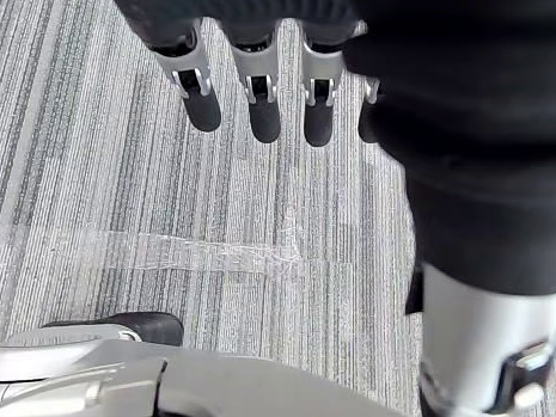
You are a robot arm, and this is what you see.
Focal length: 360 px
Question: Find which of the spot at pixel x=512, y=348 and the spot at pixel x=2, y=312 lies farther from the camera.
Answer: spot at pixel x=2, y=312

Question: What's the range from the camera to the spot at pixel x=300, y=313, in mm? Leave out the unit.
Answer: 610

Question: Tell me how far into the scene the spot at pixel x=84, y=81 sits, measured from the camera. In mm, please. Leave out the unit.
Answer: 574

